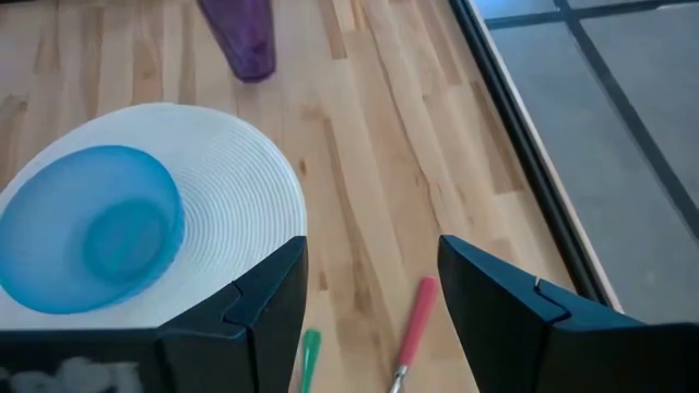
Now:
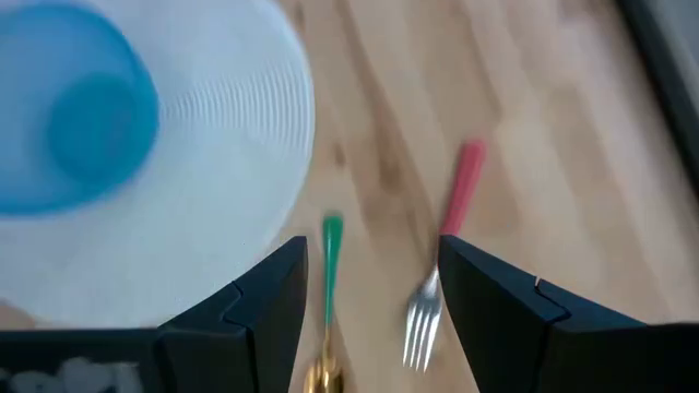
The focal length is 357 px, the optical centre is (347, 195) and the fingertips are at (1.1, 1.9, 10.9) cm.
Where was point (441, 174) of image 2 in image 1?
[402, 306]
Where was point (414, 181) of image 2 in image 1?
[380, 308]
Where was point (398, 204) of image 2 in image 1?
[366, 327]
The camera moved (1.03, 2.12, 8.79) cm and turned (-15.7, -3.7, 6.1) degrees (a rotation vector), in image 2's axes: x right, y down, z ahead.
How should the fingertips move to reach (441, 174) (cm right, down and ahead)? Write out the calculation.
Match in image 1: (402, 306)
Lens distortion: small, but the shift is too small to rely on once the turn is undone
Estimated depth ≈ 31.2 cm
Right of the camera = (x − centre x) × depth ÷ focal length = (441 − 347) × 31.2 ÷ 357 = 8.2 cm
Down from the camera = (y − centre y) × depth ÷ focal length = (174 − 195) × 31.2 ÷ 357 = -1.8 cm
Offset = (right, down, depth) − fingertips = (8.2, -1.8, 31.2) − (1.1, 1.9, 10.9) = (7.1, -3.7, 20.3) cm
Between the fingers? no
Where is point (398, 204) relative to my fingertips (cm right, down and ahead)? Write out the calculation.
Match in image 1: (366, 327)
Lens distortion: small
Without the rotation = (366, 327) rotated by (15.7, 3.7, -6.1) degrees = (396, 221)
Shift in y = 221 − 204 = 17 px
Pixels from centre = 221 − 195 = 26 px
Depth = (focal length × move down − pixels from centre × move ahead) ÷ shift = (357 × 2.12 − 26 × 8.79) ÷ 17 = (756.84 − 228.54) ÷ 17 = 528.3 ÷ 17 = 31.1 cm
Right of the camera = (x − centre x) × depth ÷ focal length = (398 − 347) × 31.1 ÷ 357 = 4.4 cm
Down from the camera = (y − centre y) × depth ÷ focal length = (204 − 195) × 31.1 ÷ 357 = 0.8 cm
Offset = (right, down, depth) − fingertips = (4.4, 0.8, 31.1) − (1.1, 1.9, 10.9) = (3.3, -1.1, 20.2) cm
Between the fingers? no
